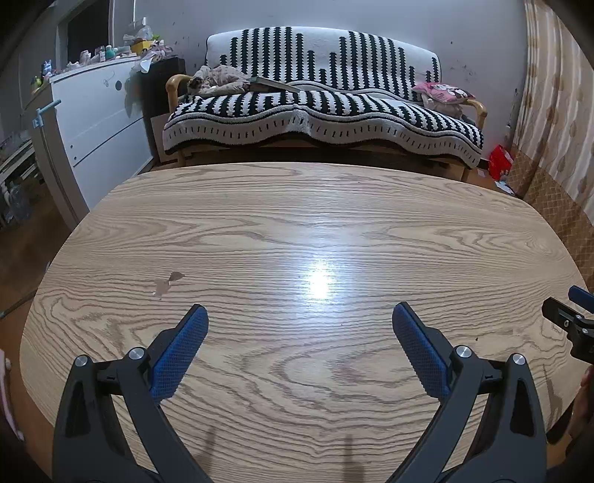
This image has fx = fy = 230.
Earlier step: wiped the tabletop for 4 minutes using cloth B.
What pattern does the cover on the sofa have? It has a black and white pattern of jagged stripes.
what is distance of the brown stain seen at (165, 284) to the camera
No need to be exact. It's about 0.23m away.
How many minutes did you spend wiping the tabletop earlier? I spent 4 minutes wiping the tabletop.
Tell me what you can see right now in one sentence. I see an empty wood-grain table in front of my open gripper, with a fabric-covered sofa, a white cabinet with clutter on top and a curtain in the room behind it.
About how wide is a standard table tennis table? About 1.5 metres
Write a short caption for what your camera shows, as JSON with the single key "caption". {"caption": "An open gripper over a bare wooden table in a living room"}
